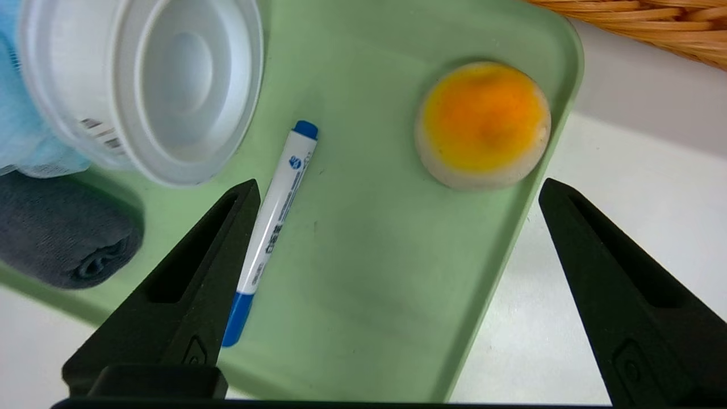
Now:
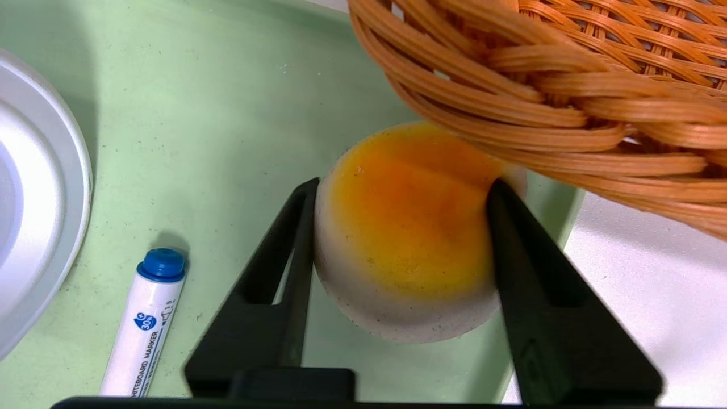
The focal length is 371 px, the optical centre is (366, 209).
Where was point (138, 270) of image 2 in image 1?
[293, 129]
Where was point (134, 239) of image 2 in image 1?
[280, 120]
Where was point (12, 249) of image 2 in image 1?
[227, 104]
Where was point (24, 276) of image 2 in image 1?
[230, 123]
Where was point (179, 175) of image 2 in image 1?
[314, 77]
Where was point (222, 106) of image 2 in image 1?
[346, 31]
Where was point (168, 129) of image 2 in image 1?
[309, 46]
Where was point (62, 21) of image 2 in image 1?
out of view
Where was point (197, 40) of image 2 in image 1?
out of view
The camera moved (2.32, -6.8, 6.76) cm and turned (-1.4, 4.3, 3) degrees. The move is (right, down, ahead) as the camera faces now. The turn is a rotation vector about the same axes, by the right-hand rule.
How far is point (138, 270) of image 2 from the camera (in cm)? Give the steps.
Same point in image 1: (293, 129)
Lens distortion: small
Corrected for the turn = (293, 129) rotated by (1.4, -4.3, -3) degrees = (259, 123)
Parallax in y = 123 - 270 = -147 px
Pixels from centre = 123 - 209 = -86 px
Depth = (focal length × move down - pixels from centre × move ahead) / parallax = (371 × (-6.8) - (-86) × 6.76) / (-147) = (-2522.8 - (-581.36)) / (-147) = -1941.44 / (-147) = 13.2 cm
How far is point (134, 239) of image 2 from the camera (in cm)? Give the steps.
Same point in image 1: (280, 120)
Lens distortion: small
Corrected for the turn = (280, 120) rotated by (1.4, -4.3, -3) degrees = (245, 114)
Parallax in y = 114 - 239 = -125 px
Pixels from centre = 114 - 209 = -95 px
Depth = (focal length × move down - pixels from centre × move ahead) / parallax = (371 × (-6.8) - (-95) × 6.76) / (-125) = (-2522.8 - (-642.2)) / (-125) = -1880.6 / (-125) = 15.0 cm
